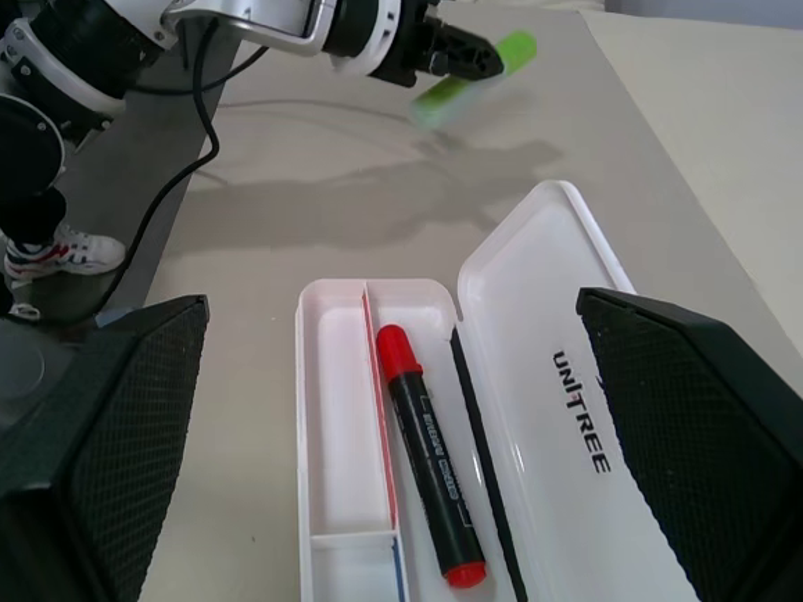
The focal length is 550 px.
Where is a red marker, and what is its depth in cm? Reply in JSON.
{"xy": [426, 444], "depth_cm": 24.7}
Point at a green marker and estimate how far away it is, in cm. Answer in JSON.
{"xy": [516, 50], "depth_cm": 34.4}
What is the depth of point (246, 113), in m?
0.44
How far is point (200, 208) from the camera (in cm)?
36.5
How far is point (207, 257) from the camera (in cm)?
33.7
